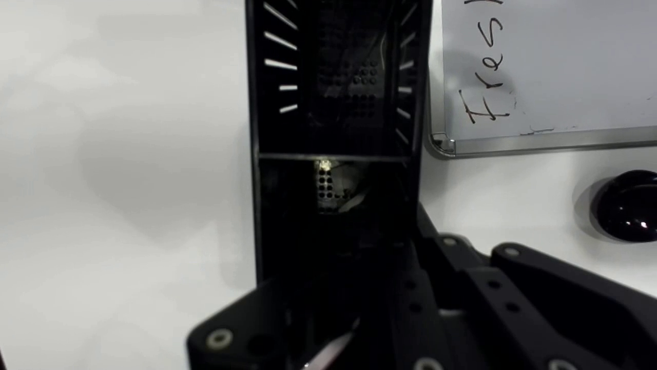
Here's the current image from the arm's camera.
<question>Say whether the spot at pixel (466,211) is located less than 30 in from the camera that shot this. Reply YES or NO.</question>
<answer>YES</answer>
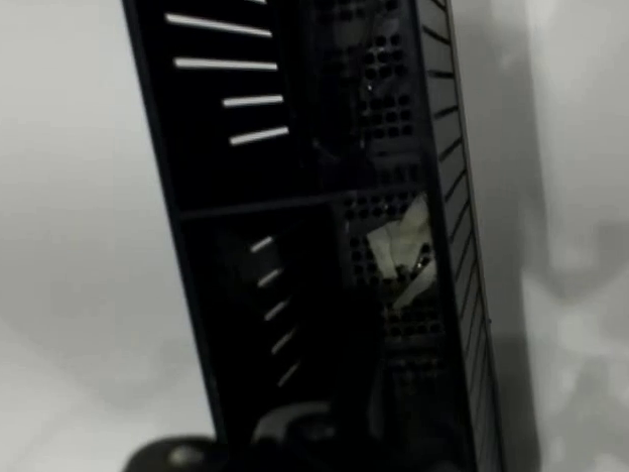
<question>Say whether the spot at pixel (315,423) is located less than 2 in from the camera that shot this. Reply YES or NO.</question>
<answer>NO</answer>
